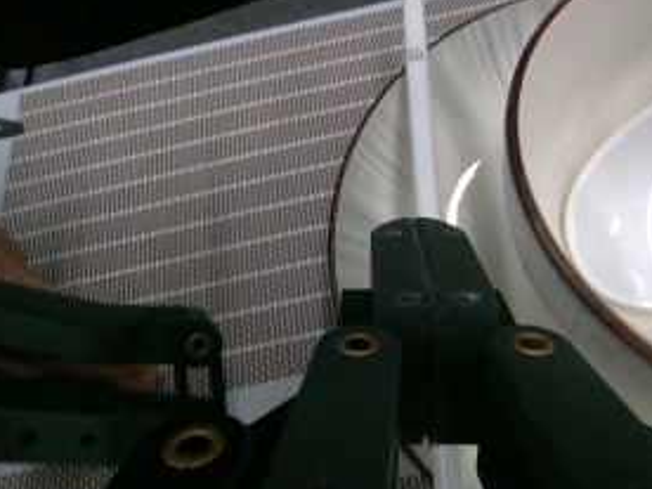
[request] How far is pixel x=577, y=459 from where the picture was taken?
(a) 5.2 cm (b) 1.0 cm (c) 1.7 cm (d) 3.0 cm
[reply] (a) 5.2 cm
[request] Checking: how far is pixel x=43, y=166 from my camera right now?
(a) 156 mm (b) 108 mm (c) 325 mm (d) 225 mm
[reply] (d) 225 mm
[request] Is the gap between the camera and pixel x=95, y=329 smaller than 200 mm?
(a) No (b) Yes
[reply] (b) Yes
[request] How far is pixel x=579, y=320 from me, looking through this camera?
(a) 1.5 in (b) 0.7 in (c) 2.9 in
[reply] (c) 2.9 in
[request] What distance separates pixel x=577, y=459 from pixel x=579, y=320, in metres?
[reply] 0.026 m
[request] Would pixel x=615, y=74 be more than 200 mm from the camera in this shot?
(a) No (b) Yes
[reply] (a) No
